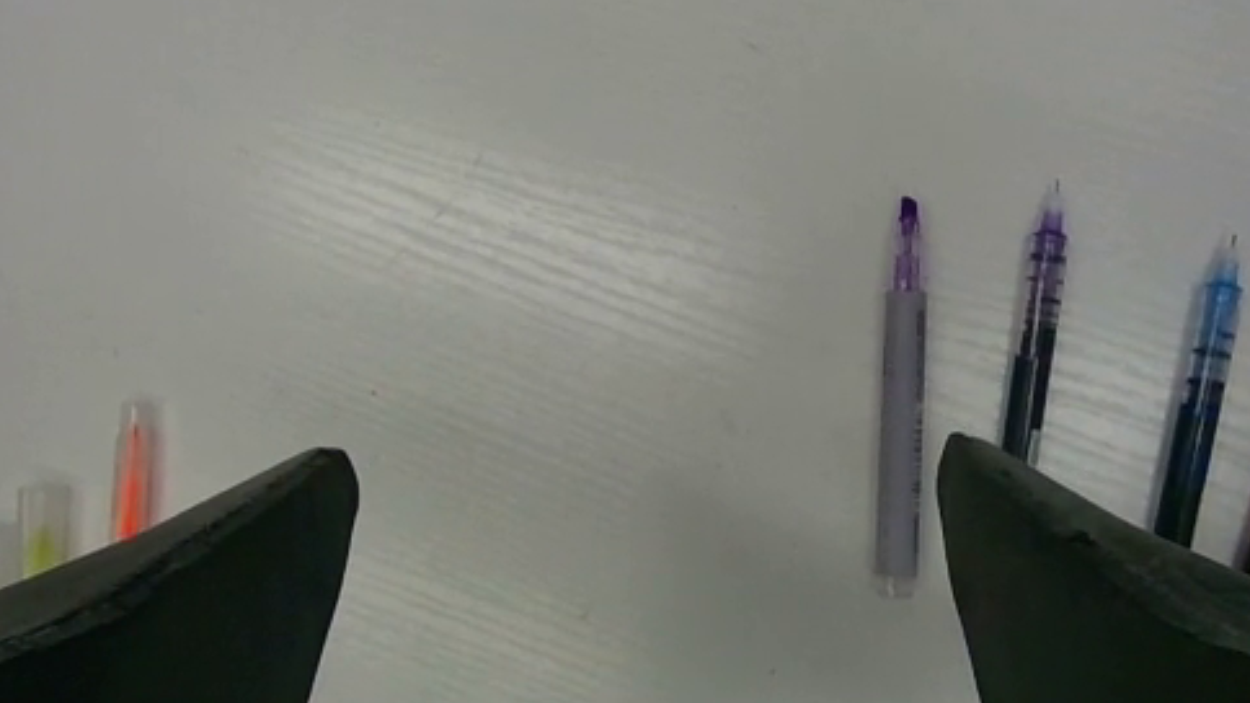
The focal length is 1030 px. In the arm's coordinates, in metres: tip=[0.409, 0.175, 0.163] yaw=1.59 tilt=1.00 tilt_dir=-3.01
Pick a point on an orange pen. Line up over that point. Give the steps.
Orange pen: pixel (127, 466)
Spot straight below the gripper: (746, 459)
Error right in the image ~ -0.190 m
Error up in the image ~ -0.001 m
Image right, in the arm's axes = (cos(yaw), sin(yaw)) = (cos(1.59), sin(1.59)) = (-0.019, 1.000)
Image up, in the arm's axes = (-sin(yaw), cos(yaw)) = (-1.000, -0.019)
Move = error right * image right + error up * image up = -0.190 * (-0.019, 1.000) + (-0.001) * (-1.000, -0.019) = (0.005, -0.190) m
New position = tip + move = (0.409, 0.175) + (0.005, -0.190) = (0.414, -0.015) m
Distance to move = sqrt(0.005**2 + (-0.190)**2) = 0.190 m
Lined up already (within 0.02 m)? 0.190 >= 0.02, so no
